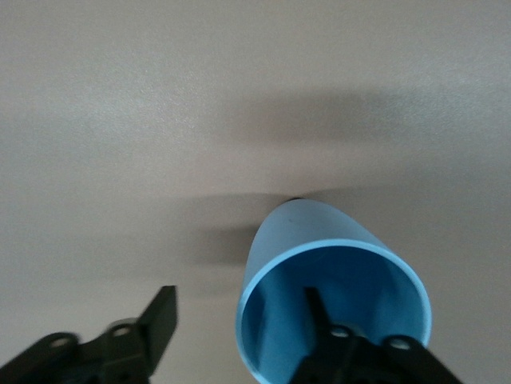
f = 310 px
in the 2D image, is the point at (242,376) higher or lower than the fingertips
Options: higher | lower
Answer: lower
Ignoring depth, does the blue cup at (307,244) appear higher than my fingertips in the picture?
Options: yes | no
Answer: yes
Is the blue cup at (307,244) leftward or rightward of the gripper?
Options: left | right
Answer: right
